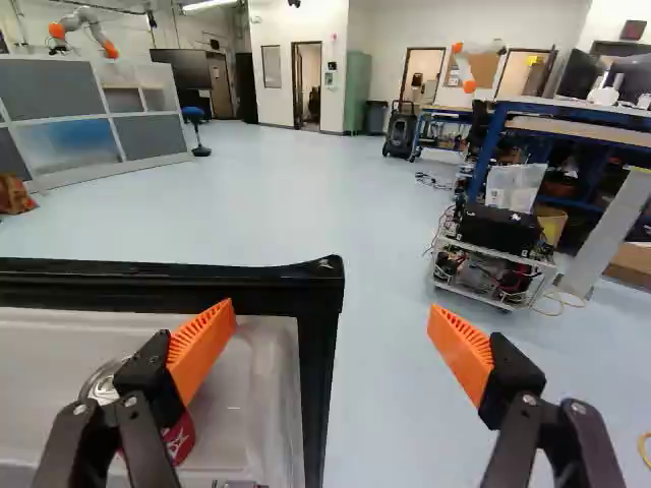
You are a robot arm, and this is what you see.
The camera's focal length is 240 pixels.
the spot at pixel (301,32) range from camera = 6.13 m
straight-line distance the spot at pixel (301,32) to the spot at pixel (577,443) = 8.42 m
the spot at pixel (353,40) z distance from camera = 5.94 m
greater camera distance (the spot at pixel (546,359), the spot at pixel (345,13)) = the spot at pixel (345,13)
the spot at pixel (396,394) z distance from camera = 0.92 m
distance camera to the spot at pixel (395,19) = 5.98 m
depth to the spot at pixel (577,443) = 0.09 m
point-to-point distance the spot at pixel (395,19)–the spot at pixel (353,40) = 1.21 m
